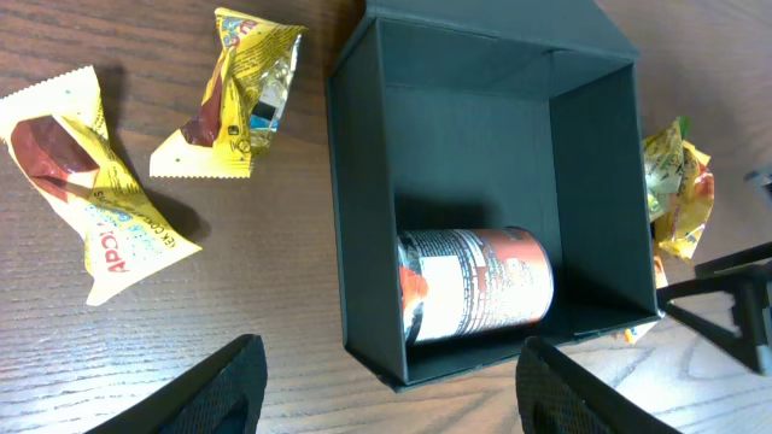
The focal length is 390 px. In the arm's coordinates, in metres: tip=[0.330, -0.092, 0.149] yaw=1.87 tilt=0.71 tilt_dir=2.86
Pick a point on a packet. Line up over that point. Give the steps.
Packet: pixel (52, 116)
Going straight down, the gripper lands at: (277, 300)
Gap right in the picture ≈ -0.108 m
Gap up in the picture ≈ 0.088 m
Picture right, in the arm's axes = (cos(yaw), sin(yaw)) = (cos(1.87), sin(1.87)) = (-0.295, 0.956)
Picture up, in the arm's axes = (-sin(yaw), cos(yaw)) = (-0.956, -0.295)
Move = gap right × picture right + gap up × picture up = -0.108 × (-0.295, 0.956) + 0.088 × (-0.956, -0.295) = (-0.052, -0.129) m
New position = tip + move = (0.330, -0.092) + (-0.052, -0.129) = (0.278, -0.221) m
Length of the move = √((-0.052)² + (-0.129)²) = 0.139 m
Lined up before the move (within 0.02 m)? 0.139 ≥ 0.02, so no
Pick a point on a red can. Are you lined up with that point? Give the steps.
Red can: pixel (475, 273)
Going straight down, the gripper lands at: (277, 300)
Gap right in the picture ≈ 0.094 m
Gap up in the picture ≈ 0.018 m
Picture right, in the arm's axes = (cos(yaw), sin(yaw)) = (cos(1.87), sin(1.87)) = (-0.295, 0.956)
Picture up, in the arm's axes = (-sin(yaw), cos(yaw)) = (-0.956, -0.295)
Move = gap right × picture right + gap up × picture up = 0.094 × (-0.295, 0.956) + 0.018 × (-0.956, -0.295) = (-0.045, 0.085) m
New position = tip + move = (0.330, -0.092) + (-0.045, 0.085) = (0.285, -0.007) m
Length of the move = √((-0.045)² + 0.085²) = 0.096 m
Lined up (within 0.02 m)? 0.096 ≥ 0.02, so no
